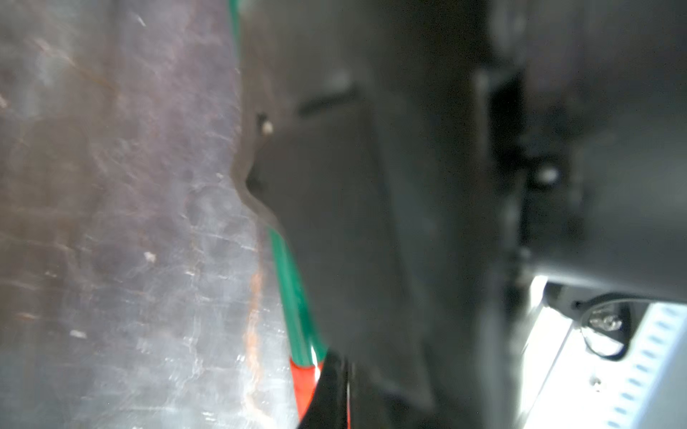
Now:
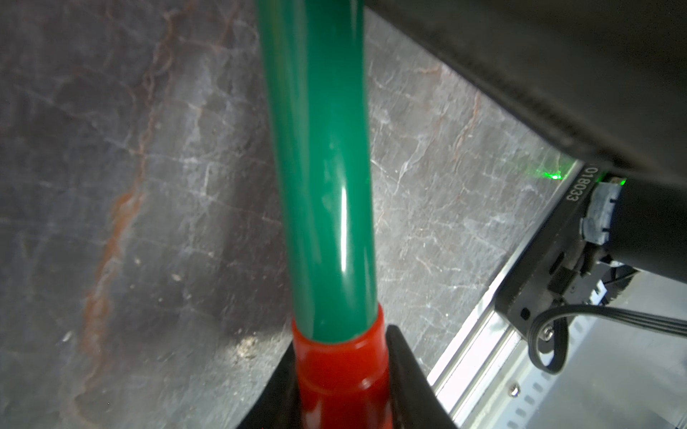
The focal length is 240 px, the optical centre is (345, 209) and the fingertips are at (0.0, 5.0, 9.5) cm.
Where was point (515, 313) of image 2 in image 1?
[566, 306]
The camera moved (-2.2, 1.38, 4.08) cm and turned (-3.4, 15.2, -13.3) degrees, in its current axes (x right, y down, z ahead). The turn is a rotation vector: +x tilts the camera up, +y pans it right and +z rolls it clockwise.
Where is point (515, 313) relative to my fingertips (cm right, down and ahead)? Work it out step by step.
In image 1: (566, 306)
Lens distortion: small
Corrected for the turn = (566, 306) rotated by (3.4, -15.2, 13.3) degrees = (447, 309)
Parallax in x = 447 - 515 = -68 px
Pixels from centre = 447 - 345 = 102 px
Depth = (focal length · move right - pixels from centre · move ahead) / parallax = (240 · (-2.2) - 102 · 4.08) / (-68) = (-528 - 416.16) / (-68) = -944.16 / (-68) = 13.9 cm
Right of the camera ≈ 9.8 cm
Down from the camera ≈ 5.6 cm
Offset = (right, down, depth) - fingertips = (9.8, 5.6, 13.9) - (0.0, 5.0, 9.5) = (9.8, 0.6, 4.4) cm
Would closing now pinch that exact spot? no
